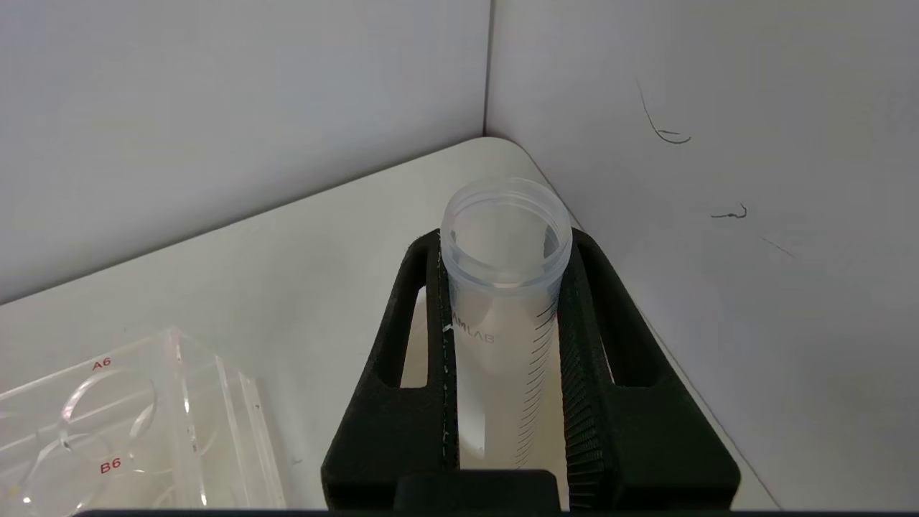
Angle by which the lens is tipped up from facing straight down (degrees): 31
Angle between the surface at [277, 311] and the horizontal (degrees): 0
